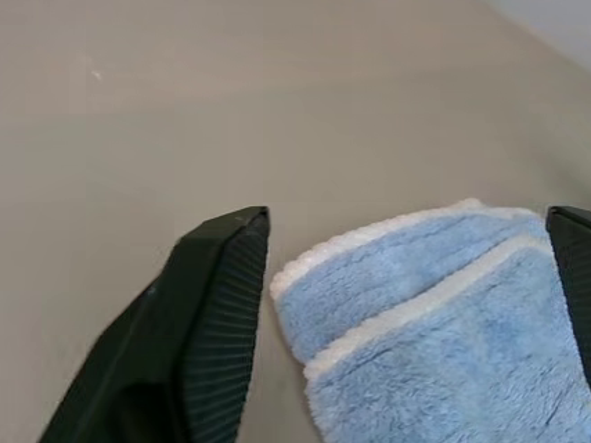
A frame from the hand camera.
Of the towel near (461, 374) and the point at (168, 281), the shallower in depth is the point at (168, 281).
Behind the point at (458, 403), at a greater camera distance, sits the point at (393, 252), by 4.4 cm.
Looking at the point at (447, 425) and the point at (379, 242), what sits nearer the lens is the point at (447, 425).
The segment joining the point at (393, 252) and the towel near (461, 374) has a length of 6.3 cm.
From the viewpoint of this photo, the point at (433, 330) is 23.1 cm away.
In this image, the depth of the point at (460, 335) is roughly 23.2 cm.
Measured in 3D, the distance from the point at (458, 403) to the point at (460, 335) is 3.0 cm.
